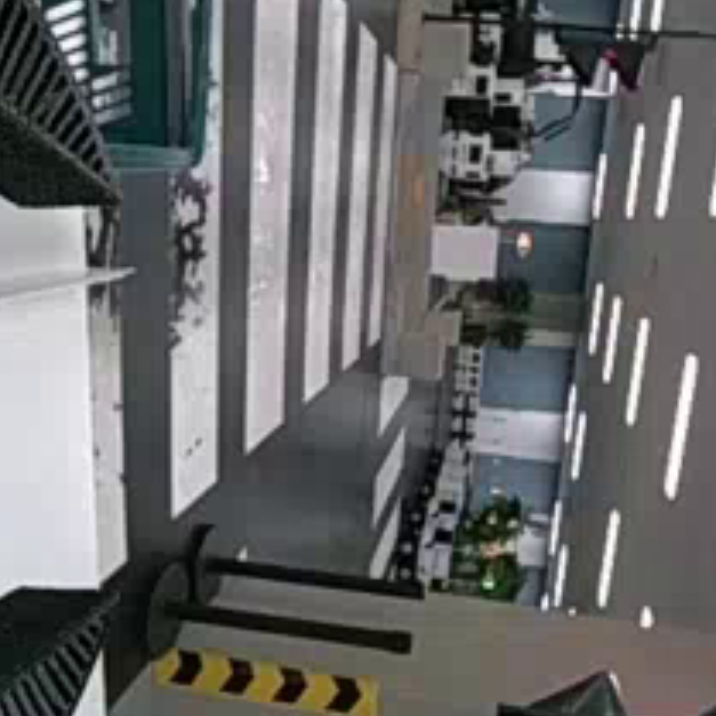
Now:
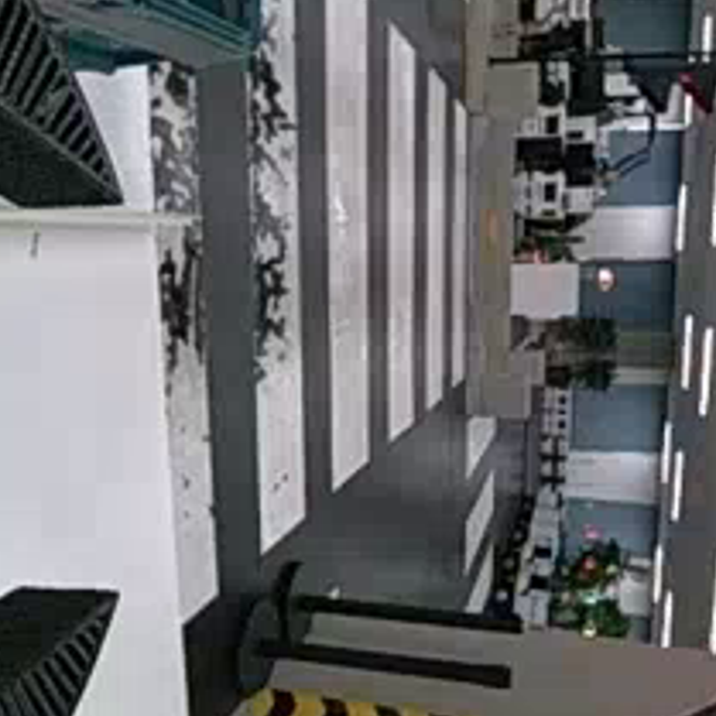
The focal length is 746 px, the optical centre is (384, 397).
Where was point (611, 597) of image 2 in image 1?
[510, 551]
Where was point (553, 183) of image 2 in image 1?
[478, 145]
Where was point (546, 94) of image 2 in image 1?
[477, 53]
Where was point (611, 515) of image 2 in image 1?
[516, 471]
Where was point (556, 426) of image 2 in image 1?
[468, 383]
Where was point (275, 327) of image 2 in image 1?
[192, 291]
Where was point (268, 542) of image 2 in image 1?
[180, 506]
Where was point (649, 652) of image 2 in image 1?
[539, 617]
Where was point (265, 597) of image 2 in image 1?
[176, 561]
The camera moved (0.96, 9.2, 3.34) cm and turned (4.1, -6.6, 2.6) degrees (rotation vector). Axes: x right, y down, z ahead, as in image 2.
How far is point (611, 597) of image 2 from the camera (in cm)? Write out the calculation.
Match in image 1: (510, 551)
Lens distortion: small
Corrected for the turn = (510, 551) rotated by (-4.1, 6.6, -2.6) degrees = (612, 605)
Shift in y = 605 - 597 = 8 px, too small to triangulate
Depth: about 1017.9 cm
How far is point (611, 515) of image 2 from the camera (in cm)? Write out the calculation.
Match in image 1: (516, 471)
Lens distortion: small
Corrected for the turn = (516, 471) rotated by (-4.1, 6.6, -2.6) degrees = (613, 520)
Shift in y = 520 - 515 = 5 px, too small to triangulate
Depth: about 1274.8 cm
